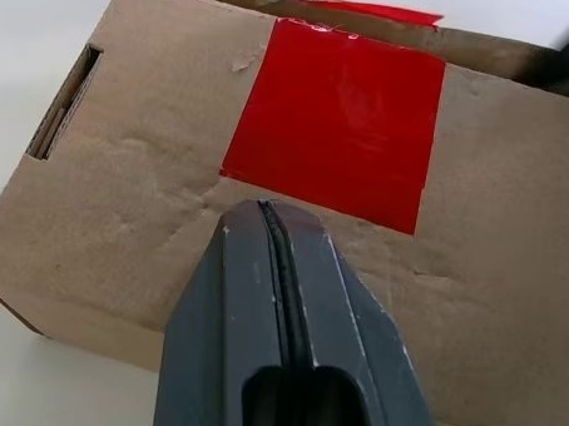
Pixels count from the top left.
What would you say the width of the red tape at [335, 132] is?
about 4.2cm
